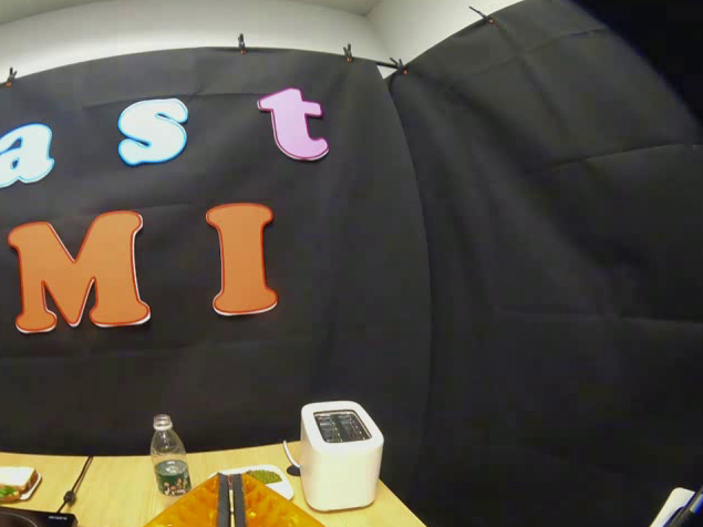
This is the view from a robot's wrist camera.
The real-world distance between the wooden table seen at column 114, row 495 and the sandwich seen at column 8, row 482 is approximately 22.9 centimeters.
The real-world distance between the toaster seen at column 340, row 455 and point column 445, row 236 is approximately 73.7 centimeters.
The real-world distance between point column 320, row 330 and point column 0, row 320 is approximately 86.7 centimeters.
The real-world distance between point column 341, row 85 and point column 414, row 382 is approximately 110.9 centimeters.
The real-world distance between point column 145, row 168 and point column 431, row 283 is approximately 87.2 centimeters.
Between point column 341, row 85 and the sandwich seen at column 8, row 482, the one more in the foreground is the sandwich seen at column 8, row 482.
